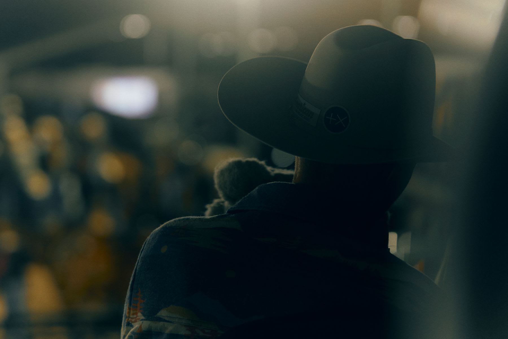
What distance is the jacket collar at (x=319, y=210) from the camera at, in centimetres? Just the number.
105.7
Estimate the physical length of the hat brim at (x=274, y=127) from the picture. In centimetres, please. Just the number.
36.0
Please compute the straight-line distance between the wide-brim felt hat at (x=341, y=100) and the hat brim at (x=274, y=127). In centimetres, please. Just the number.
11.2
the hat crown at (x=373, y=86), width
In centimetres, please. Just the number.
17.2
